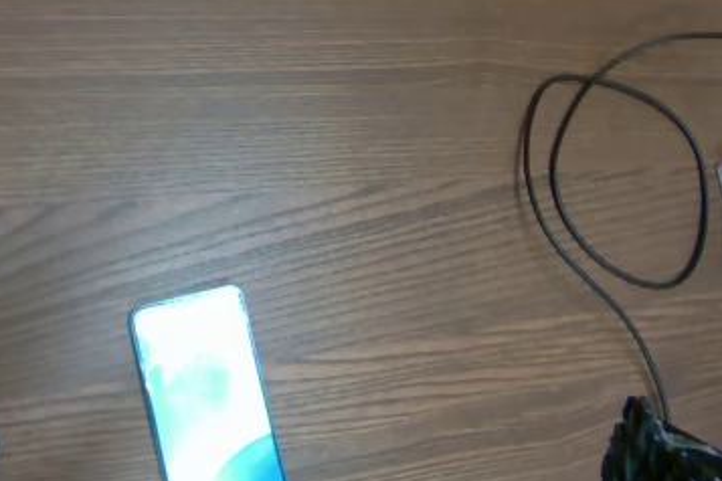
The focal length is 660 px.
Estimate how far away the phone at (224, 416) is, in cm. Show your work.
Actual size ≈ 7.4 cm
Opposite edges: (154, 432), (267, 407)
Size in the image = √((267 − 154)² + (432 − 407)²) = 116 px
Distance from the camera = focal length × actual size / size in the image = 660 × 7.4 / 116 = 42.1 cm
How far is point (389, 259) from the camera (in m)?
0.498
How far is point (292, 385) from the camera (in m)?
0.455
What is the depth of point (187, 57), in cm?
48.3
